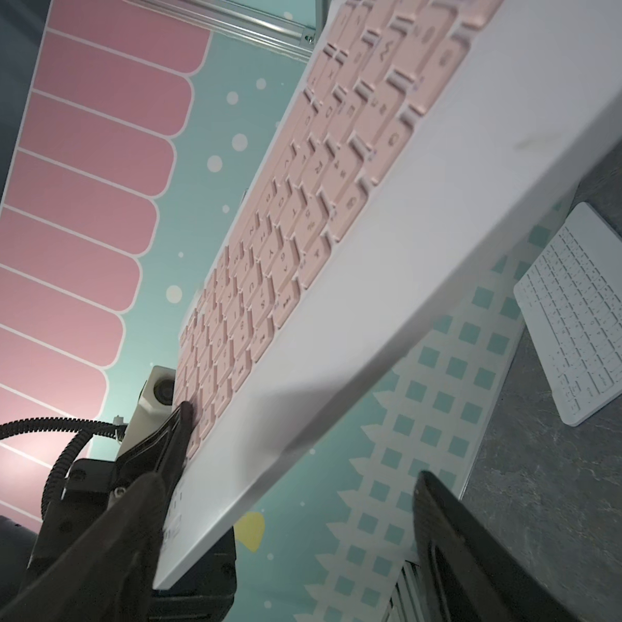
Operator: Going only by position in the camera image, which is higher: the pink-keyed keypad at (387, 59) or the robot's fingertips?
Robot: the pink-keyed keypad at (387, 59)
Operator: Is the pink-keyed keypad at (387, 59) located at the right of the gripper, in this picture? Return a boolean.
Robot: true
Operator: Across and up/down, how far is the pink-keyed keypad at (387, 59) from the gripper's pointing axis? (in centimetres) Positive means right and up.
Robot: 2.7, 10.1
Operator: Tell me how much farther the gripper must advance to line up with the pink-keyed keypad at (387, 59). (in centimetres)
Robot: 5.5
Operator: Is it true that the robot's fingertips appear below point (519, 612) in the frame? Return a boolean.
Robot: false
